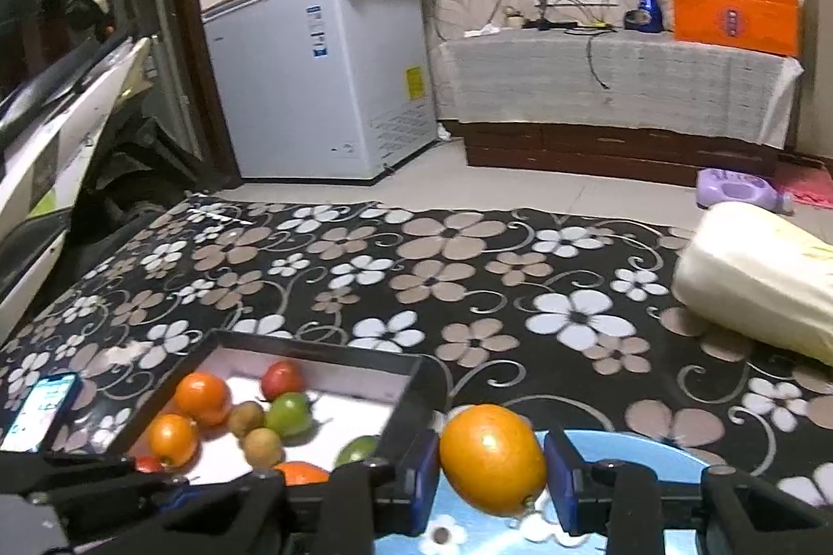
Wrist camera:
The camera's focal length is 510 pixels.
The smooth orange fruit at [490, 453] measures 0.1 feet across.
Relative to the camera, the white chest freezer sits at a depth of 5.3 feet.
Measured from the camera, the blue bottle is 4.8 feet away.
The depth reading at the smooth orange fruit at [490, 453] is 0.4 feet.
